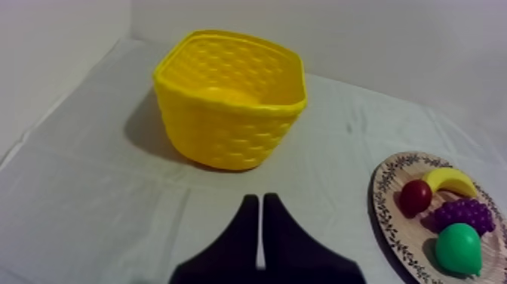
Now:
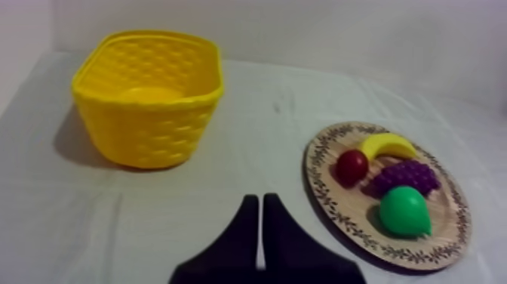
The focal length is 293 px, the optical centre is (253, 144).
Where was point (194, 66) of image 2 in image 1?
[275, 74]
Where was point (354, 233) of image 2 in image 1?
[409, 263]
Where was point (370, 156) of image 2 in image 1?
[433, 189]
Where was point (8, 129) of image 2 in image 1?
[77, 107]
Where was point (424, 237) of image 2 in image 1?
[472, 277]
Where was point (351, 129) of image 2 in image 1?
[417, 159]
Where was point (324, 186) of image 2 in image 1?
[387, 212]
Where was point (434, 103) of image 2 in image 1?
[496, 143]
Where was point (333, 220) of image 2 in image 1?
[392, 247]
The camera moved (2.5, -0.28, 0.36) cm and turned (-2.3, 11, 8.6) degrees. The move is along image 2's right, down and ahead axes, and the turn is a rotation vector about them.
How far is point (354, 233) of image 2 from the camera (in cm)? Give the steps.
Same point in image 1: (409, 263)
Lens distortion: too large to triangulate
Depth ~ 34.0 cm
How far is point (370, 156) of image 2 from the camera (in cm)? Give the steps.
Same point in image 1: (433, 189)
Lens distortion: too large to triangulate
Depth ~ 44.7 cm
